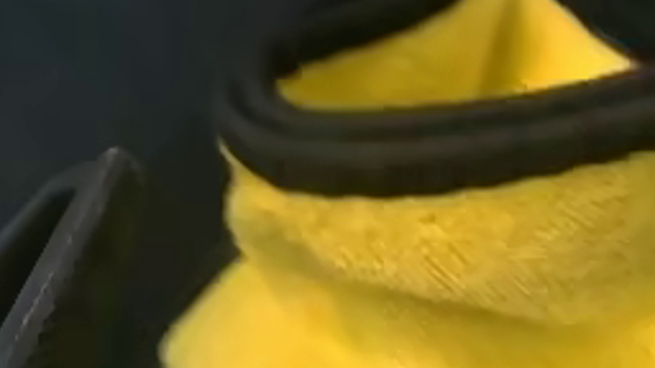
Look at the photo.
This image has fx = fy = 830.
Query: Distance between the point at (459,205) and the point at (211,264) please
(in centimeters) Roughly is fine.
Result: 12 centimeters
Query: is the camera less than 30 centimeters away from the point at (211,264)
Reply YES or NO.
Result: YES
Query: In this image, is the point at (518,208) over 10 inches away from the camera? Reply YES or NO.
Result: NO
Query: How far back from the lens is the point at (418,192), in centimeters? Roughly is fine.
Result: 13 centimeters
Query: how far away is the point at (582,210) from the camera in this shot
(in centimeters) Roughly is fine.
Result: 12 centimeters
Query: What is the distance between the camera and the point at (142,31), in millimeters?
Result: 288 millimeters
